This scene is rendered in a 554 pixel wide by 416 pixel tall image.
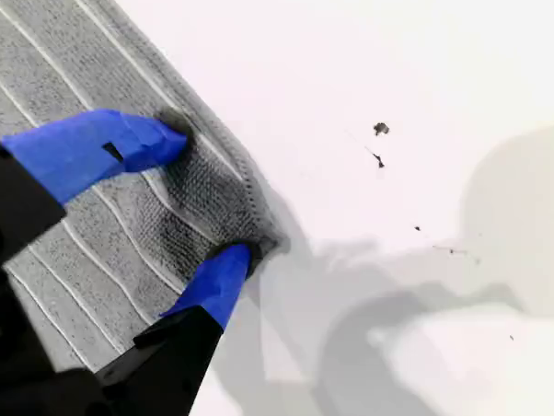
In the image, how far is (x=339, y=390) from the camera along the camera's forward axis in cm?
15.8

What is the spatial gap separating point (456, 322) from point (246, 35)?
0.372ft

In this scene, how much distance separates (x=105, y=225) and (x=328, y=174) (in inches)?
4.04

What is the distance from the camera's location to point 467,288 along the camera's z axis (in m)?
0.125

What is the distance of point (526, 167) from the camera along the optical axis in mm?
110

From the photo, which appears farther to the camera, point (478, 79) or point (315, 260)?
point (315, 260)

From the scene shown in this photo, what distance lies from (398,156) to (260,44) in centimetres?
5.7

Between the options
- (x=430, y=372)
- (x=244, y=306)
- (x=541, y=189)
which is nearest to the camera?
(x=541, y=189)

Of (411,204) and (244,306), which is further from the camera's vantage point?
(244,306)

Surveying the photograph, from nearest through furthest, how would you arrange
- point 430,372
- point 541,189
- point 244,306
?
point 541,189 < point 430,372 < point 244,306

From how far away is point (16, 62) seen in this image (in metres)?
0.168

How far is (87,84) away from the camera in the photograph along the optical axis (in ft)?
0.521

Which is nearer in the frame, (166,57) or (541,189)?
(541,189)

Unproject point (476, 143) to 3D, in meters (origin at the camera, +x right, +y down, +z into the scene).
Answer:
(0.054, -0.018, 0.114)

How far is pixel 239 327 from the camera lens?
0.567 ft

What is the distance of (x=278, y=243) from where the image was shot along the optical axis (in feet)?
0.500

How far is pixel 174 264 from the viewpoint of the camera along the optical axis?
0.174 m

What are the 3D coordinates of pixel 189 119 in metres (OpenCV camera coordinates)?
(-0.032, -0.032, 0.151)

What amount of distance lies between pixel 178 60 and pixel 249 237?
0.227ft

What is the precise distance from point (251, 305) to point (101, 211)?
0.076 metres

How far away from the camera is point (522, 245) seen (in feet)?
0.379

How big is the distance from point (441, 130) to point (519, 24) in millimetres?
31

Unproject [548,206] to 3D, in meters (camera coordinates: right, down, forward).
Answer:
(0.071, 0.000, 0.110)
